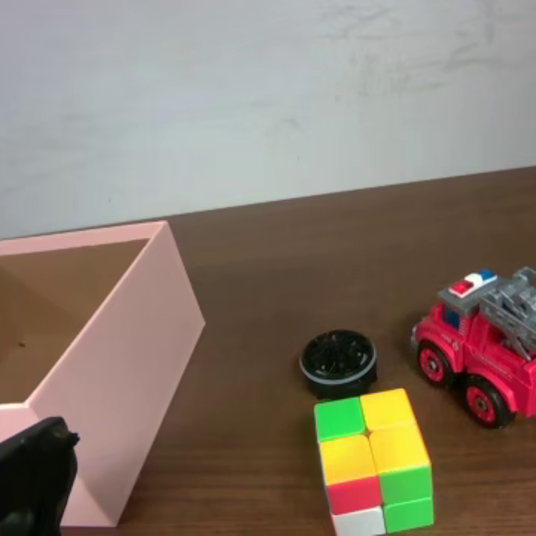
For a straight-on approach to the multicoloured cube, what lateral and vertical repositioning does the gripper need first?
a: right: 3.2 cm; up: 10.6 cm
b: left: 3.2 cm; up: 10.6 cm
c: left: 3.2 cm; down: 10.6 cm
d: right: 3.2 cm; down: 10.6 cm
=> d
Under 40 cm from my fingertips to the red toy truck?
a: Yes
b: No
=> a
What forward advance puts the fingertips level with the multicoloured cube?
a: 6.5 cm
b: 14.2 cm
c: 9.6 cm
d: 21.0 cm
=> c
